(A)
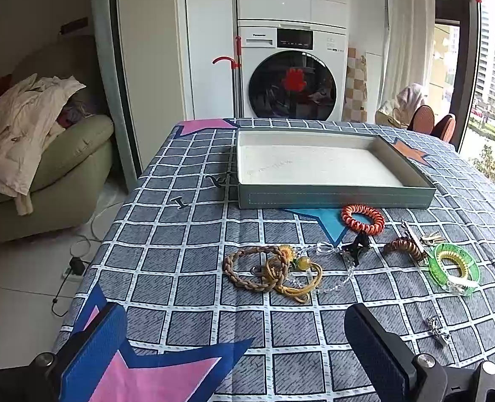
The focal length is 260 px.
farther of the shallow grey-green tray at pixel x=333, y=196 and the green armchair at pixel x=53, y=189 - The green armchair.
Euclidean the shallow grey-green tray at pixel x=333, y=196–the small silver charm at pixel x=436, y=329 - 7.7 inches.
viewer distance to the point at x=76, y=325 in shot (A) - 7.0 inches.
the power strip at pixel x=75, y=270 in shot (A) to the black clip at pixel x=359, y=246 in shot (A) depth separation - 24.4 inches.
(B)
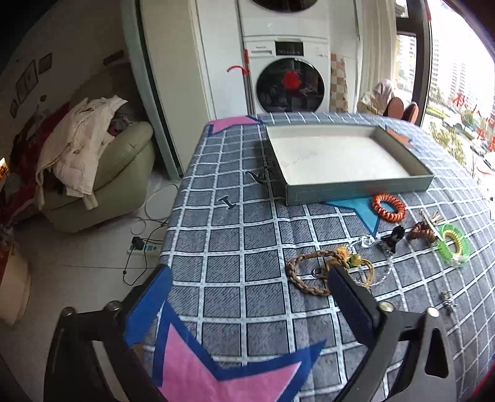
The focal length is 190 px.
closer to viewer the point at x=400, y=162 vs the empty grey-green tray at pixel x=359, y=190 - The empty grey-green tray at pixel x=359, y=190.
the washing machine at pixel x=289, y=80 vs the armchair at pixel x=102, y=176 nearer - The armchair.
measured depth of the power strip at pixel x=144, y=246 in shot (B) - 35.5 inches.
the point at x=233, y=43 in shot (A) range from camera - 47.5 inches.
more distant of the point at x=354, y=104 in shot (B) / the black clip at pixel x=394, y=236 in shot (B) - The point at x=354, y=104 in shot (B).
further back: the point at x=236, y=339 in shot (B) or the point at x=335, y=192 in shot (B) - The point at x=335, y=192 in shot (B).
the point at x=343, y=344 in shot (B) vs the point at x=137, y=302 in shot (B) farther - The point at x=343, y=344 in shot (B).
